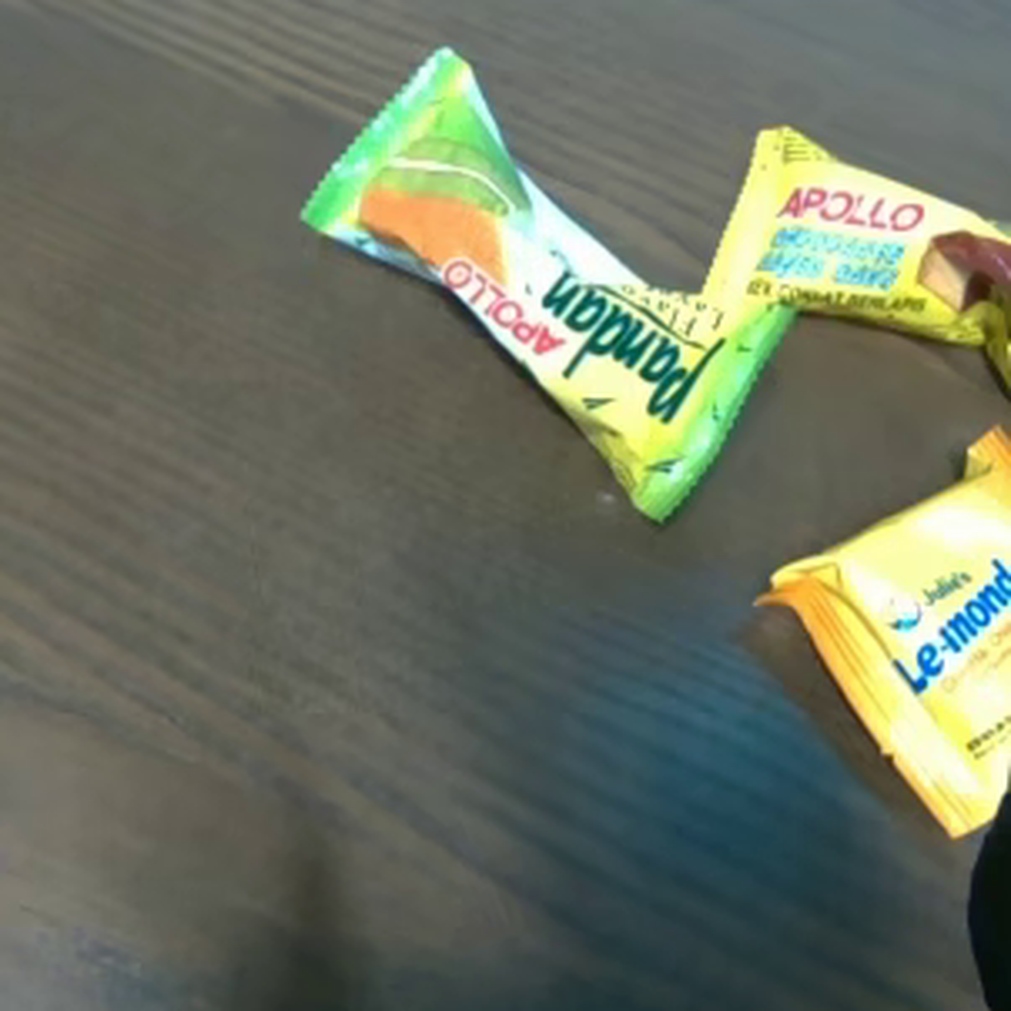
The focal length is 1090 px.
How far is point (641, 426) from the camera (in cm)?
24.3
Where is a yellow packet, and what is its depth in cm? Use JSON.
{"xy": [972, 614], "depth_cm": 21.8}
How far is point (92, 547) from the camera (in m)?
0.22
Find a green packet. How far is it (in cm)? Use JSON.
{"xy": [644, 356], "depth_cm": 24.0}
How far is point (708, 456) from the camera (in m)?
0.25
